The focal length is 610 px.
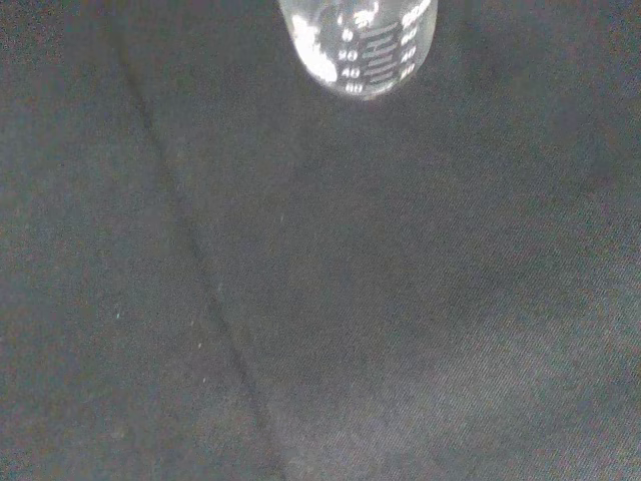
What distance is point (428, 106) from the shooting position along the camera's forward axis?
224 mm

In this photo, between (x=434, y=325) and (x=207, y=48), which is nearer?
(x=434, y=325)

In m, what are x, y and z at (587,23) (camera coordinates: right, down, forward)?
(0.095, -0.078, 0.222)

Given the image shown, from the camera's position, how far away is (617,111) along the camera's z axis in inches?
8.50

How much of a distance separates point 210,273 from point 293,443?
0.218 feet

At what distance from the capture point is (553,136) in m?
0.217

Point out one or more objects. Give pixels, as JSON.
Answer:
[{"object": "beaker", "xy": [361, 45]}]

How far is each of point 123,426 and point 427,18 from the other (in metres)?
0.171

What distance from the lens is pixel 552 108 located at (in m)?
0.219

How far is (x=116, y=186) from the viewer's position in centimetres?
23.1

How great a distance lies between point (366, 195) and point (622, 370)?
0.103 meters

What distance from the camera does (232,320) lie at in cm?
21.9

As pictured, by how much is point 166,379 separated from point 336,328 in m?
0.063

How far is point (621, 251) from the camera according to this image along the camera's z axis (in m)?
0.209

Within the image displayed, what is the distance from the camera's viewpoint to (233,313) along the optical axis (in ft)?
0.720

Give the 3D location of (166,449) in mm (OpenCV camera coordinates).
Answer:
(-54, 73, 215)

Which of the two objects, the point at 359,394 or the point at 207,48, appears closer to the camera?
the point at 359,394
